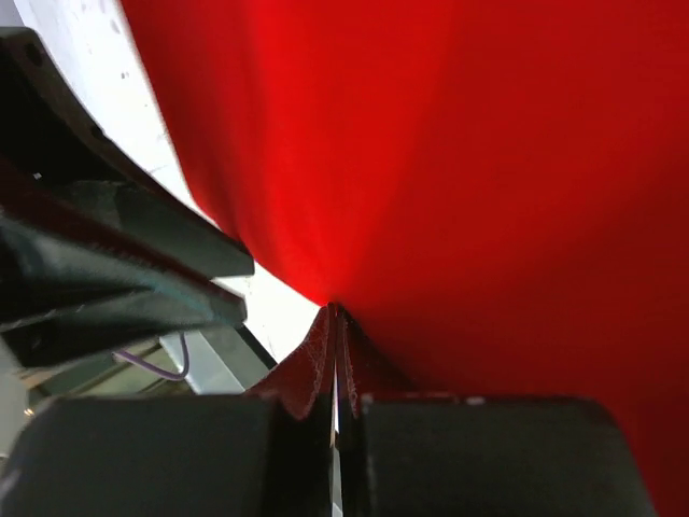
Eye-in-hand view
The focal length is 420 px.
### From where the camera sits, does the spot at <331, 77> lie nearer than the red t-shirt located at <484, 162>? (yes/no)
no

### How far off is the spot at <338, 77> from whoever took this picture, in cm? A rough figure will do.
Close to 12 centimetres.

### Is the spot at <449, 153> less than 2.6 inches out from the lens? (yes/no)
no

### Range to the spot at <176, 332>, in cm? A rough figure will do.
17 centimetres.

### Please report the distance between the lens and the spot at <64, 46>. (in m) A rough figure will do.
About 0.41 metres from the camera.

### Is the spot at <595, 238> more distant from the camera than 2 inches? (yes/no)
yes

